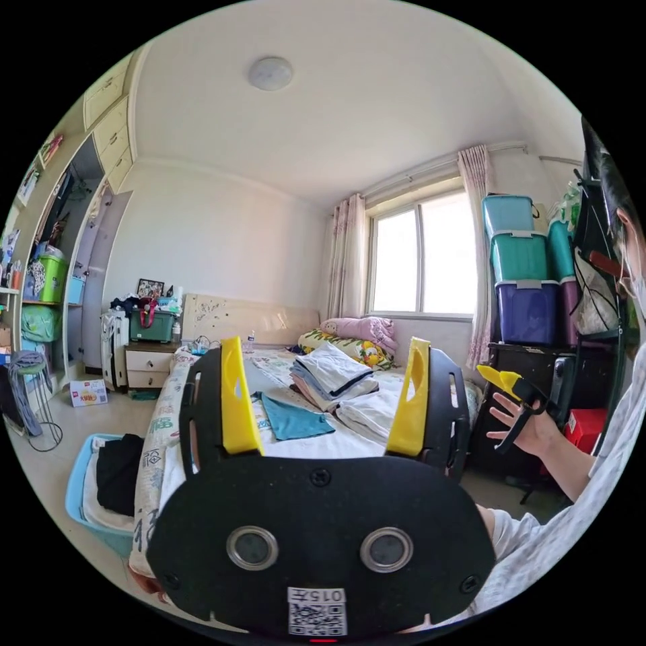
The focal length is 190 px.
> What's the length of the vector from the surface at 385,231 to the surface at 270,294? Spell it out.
one hundred seventy-eight centimetres
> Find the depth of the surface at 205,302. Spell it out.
one hundred eighty-nine centimetres
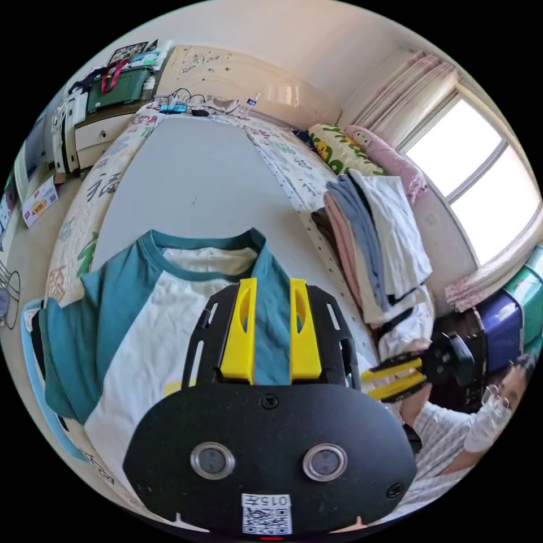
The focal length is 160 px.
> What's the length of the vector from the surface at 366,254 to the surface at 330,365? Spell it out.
thirty-four centimetres
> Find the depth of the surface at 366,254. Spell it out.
thirty-three centimetres
